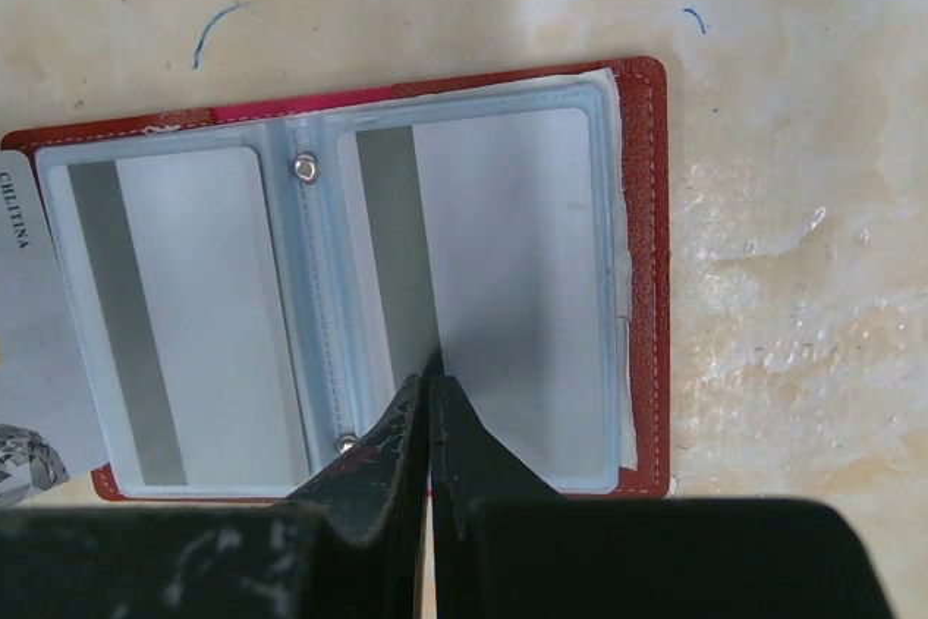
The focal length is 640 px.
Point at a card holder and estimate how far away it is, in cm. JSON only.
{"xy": [274, 283], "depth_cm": 15.2}
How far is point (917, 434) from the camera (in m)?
0.148
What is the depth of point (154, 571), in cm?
3.1
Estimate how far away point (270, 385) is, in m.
0.159
